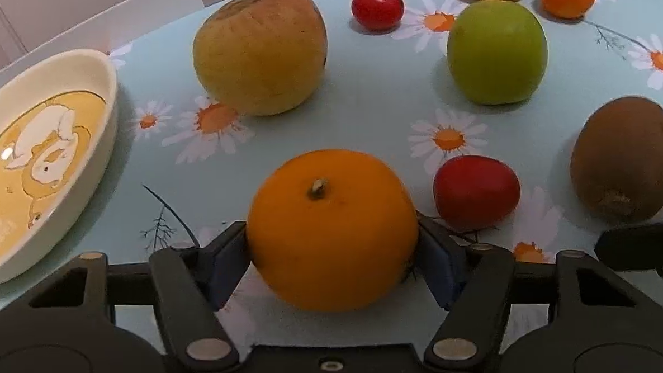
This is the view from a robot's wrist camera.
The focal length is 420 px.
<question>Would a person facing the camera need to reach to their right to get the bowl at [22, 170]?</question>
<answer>Yes</answer>
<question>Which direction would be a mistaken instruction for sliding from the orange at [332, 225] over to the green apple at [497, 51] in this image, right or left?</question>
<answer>Left</answer>
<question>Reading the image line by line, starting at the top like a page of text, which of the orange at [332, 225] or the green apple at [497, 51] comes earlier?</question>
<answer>The green apple</answer>
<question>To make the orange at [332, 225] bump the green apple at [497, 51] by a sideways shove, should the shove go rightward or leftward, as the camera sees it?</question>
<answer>Rightward</answer>
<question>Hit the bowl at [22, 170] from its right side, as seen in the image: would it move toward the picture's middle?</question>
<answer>No</answer>
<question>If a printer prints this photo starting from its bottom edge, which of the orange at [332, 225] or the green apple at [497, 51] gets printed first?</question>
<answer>The orange</answer>
